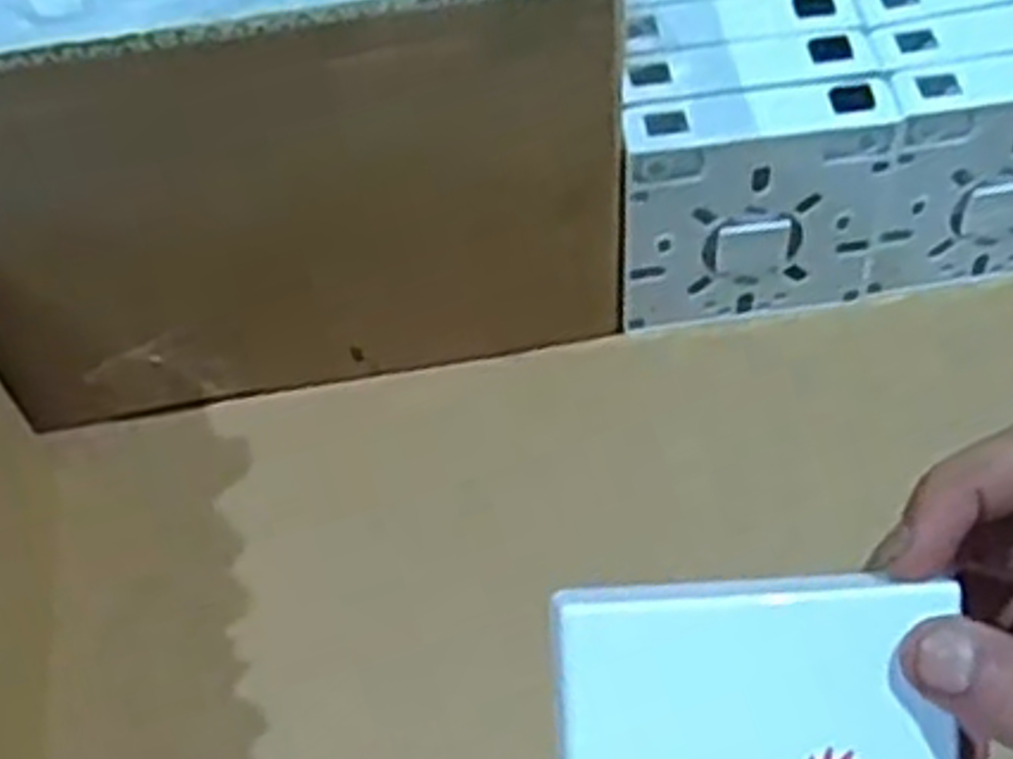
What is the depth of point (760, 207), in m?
0.448
